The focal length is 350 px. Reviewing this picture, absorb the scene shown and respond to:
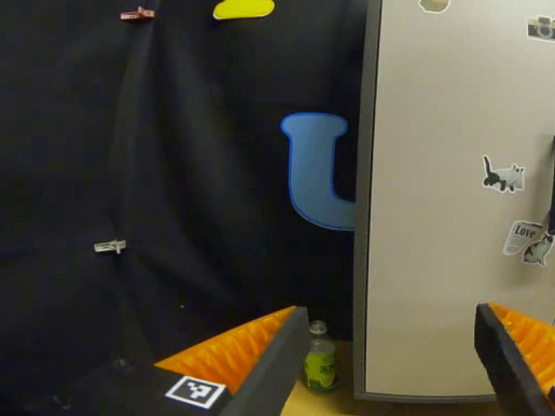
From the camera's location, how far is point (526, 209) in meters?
0.314

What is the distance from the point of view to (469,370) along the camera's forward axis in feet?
1.273

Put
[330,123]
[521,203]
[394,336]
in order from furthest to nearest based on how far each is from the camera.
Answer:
[330,123] → [394,336] → [521,203]

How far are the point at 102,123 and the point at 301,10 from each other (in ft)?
2.024

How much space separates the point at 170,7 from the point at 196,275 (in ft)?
2.847

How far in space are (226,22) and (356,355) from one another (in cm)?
89.4

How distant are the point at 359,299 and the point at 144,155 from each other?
0.743 m

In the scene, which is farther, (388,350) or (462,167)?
(388,350)

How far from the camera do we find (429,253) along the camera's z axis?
0.371 meters

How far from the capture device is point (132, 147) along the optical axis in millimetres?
900

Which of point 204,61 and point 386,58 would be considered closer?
point 386,58

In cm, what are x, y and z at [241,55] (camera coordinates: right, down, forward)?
(-11.3, -42.6, 80.3)

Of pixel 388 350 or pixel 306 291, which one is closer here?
pixel 388 350

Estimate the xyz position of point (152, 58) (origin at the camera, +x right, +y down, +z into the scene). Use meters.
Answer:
(-0.387, -0.440, 0.856)

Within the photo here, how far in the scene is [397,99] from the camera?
1.136 ft

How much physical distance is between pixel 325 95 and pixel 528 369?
773 mm

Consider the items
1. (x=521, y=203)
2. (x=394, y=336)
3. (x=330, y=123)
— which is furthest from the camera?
(x=330, y=123)

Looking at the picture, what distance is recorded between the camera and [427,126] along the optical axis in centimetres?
34.0

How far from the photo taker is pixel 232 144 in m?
0.859

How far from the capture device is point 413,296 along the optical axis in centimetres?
39.1

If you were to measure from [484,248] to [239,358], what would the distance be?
337 millimetres

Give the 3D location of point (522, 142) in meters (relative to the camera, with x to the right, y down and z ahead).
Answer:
(0.265, -0.075, 0.300)

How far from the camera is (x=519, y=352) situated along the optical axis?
0.089 m
